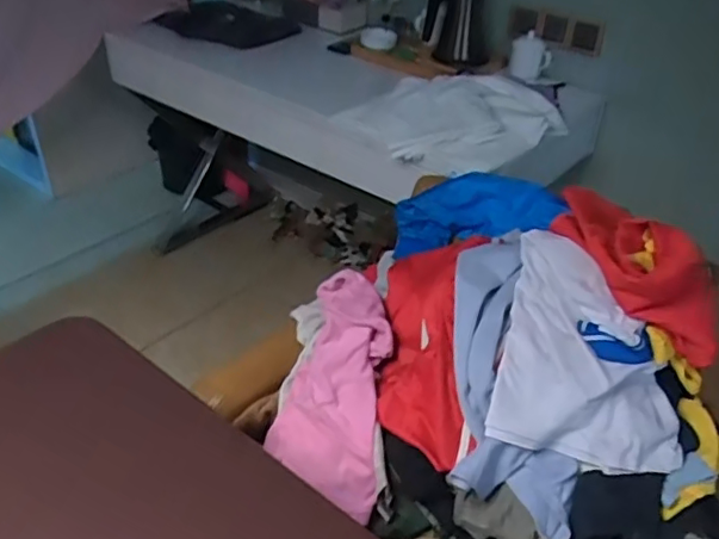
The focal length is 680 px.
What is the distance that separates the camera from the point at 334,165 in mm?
1572

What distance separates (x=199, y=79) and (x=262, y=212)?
811mm

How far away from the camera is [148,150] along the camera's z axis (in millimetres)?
2537

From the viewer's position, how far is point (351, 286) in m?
1.053

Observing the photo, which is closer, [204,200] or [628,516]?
[628,516]

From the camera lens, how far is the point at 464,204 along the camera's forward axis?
1.130m

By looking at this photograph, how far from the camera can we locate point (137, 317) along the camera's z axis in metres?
1.830

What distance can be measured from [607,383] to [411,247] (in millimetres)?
447

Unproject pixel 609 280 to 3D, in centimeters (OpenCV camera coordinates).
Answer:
(33.7, 1.5, 89.8)

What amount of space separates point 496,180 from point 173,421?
0.626 m

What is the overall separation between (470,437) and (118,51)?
1.494 metres

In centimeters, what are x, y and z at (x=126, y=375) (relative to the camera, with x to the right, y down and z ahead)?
(-28.7, 13.0, 85.0)

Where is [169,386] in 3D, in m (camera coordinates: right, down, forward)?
(-0.229, 0.142, 0.831)

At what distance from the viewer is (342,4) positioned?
2036 mm

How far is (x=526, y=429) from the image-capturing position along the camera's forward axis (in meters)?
0.851

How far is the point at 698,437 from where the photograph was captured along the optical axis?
2.949 ft

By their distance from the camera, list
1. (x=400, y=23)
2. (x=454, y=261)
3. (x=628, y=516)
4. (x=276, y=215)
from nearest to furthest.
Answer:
(x=628, y=516), (x=454, y=261), (x=400, y=23), (x=276, y=215)

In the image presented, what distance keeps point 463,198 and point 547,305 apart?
0.280 metres

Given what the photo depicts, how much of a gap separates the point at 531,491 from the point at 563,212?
40.9cm

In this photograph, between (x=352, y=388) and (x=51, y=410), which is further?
(x=352, y=388)

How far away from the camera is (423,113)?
1.442 m

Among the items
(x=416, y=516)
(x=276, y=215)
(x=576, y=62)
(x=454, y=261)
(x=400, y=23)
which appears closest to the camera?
(x=416, y=516)

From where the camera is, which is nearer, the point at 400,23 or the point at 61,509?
the point at 61,509
